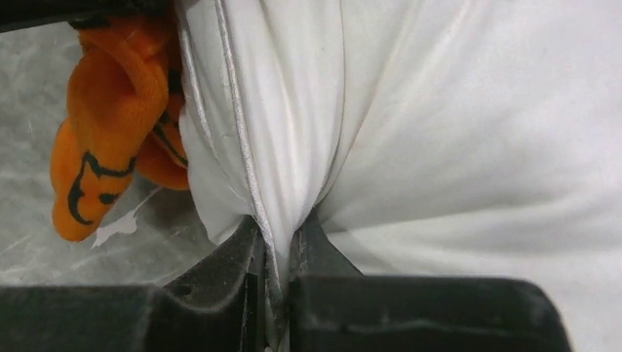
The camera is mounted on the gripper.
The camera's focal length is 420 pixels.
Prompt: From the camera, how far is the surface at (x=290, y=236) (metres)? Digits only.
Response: 0.11

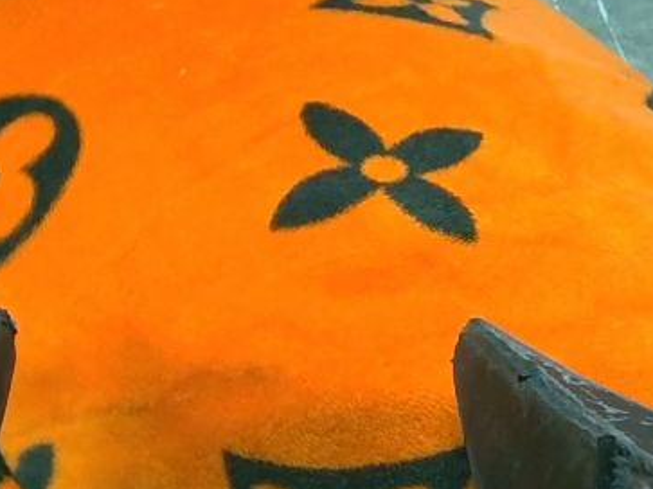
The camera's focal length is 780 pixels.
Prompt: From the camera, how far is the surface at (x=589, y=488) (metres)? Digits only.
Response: 0.09

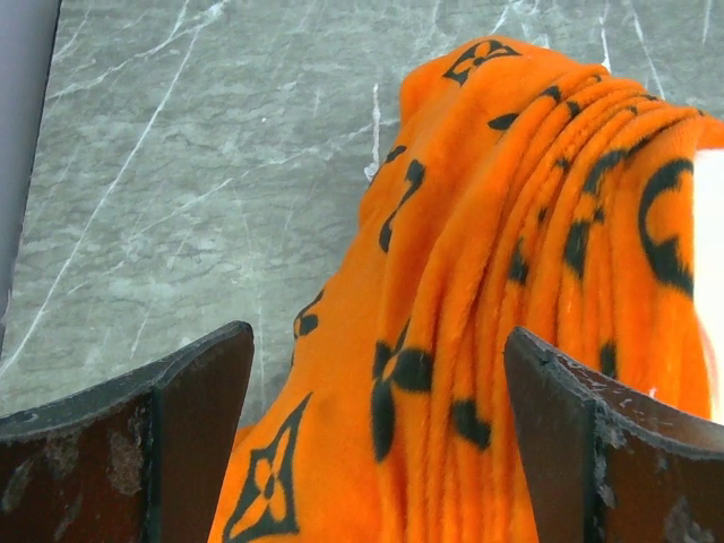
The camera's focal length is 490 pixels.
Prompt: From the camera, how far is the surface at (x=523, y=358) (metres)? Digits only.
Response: 0.12

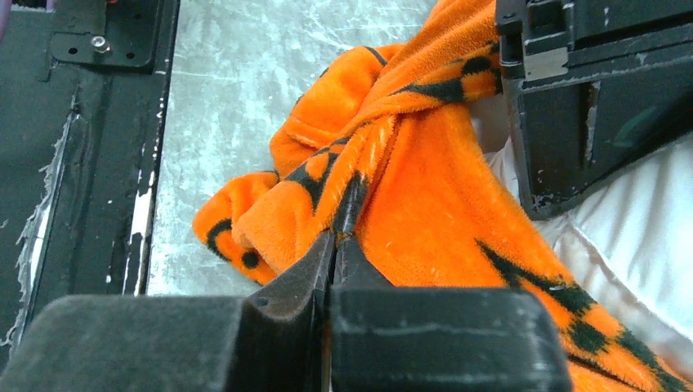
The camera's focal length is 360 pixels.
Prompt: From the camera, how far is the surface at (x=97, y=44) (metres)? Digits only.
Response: 0.28

